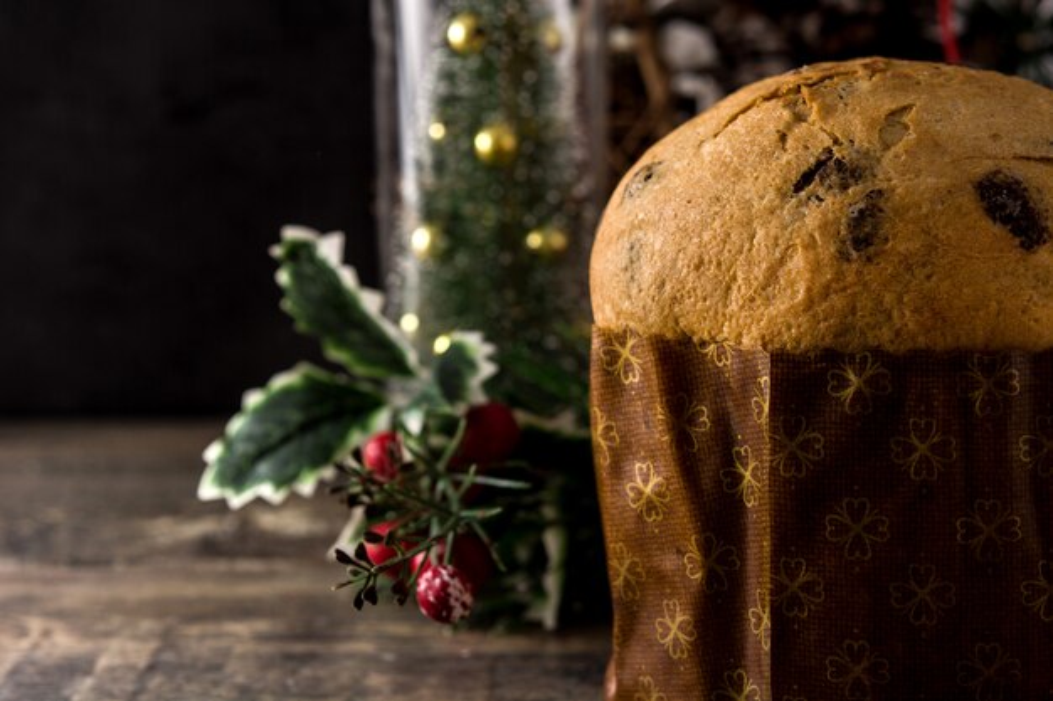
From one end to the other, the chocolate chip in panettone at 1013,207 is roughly 0.7 inches.
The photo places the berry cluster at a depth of 17.6 inches.
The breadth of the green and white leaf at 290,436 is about 1.1 inches.
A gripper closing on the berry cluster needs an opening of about 1.6 inches.
